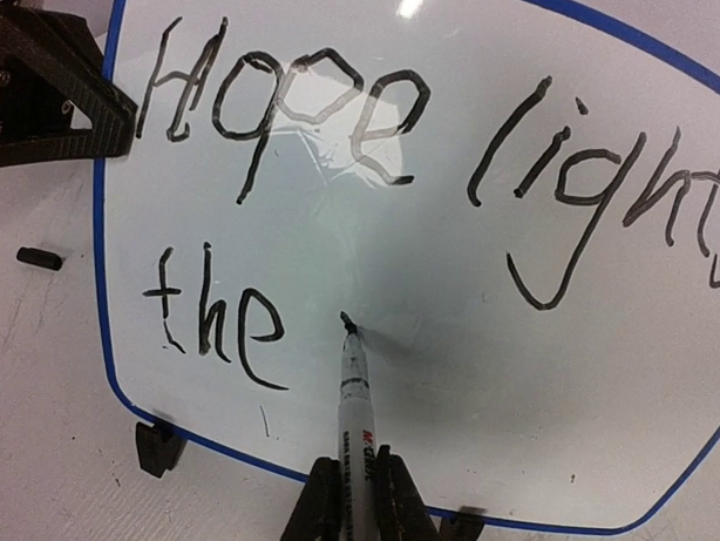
<question>Estimate the camera's range to point (340, 284). (Unit: inches) Just the number.</question>
<answer>5.3</answer>
<question>What is the direct line distance between point (299, 486) and point (525, 296)? (Unit: inches) Just the number.</question>
<answer>5.9</answer>
<question>Depth check: is point (550, 386) in front of point (157, 89) from the camera's point of view?</question>
<answer>nope</answer>
<question>Would you say point (537, 175) or point (495, 532) is farther from the camera?</question>
<answer>point (495, 532)</answer>
<question>Depth comparison between point (525, 296) and point (299, 486): which is farther?</question>
<answer>point (299, 486)</answer>
<question>Calculate the distance from point (340, 284) to point (550, 386). (Unit: inches) Just the number.</question>
<answer>3.5</answer>
<question>how far is it point (157, 89) to point (495, 532)
(Unit: inches) Just the number.</question>
<answer>10.3</answer>
